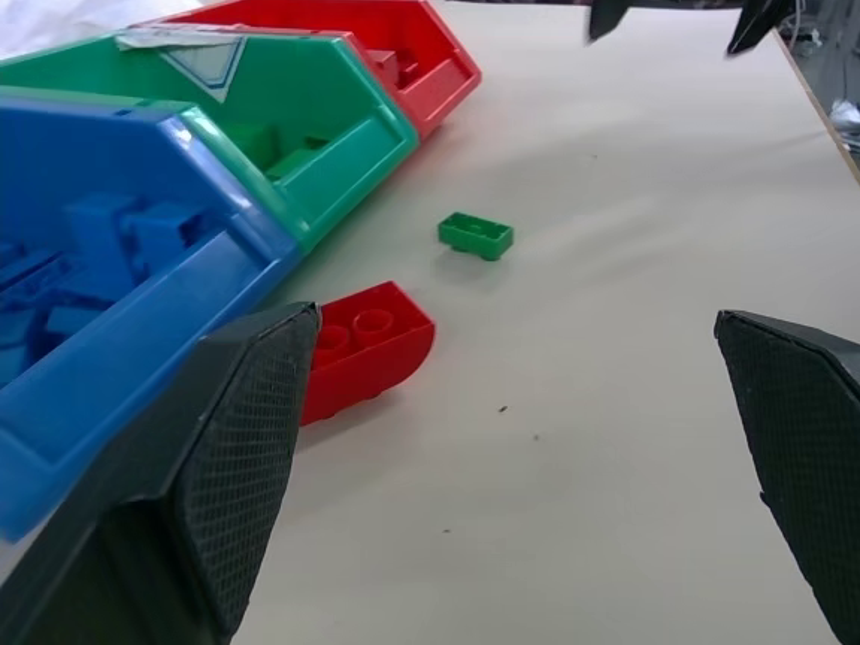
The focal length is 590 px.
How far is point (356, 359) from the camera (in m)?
0.178
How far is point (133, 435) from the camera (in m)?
0.062
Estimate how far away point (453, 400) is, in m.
0.194
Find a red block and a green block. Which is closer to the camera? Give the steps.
Red block: at (376, 338), depth ≈ 18.8 cm
Green block: at (466, 233), depth ≈ 26.2 cm
Comparison: 18.8 < 26.2
Closer: red block
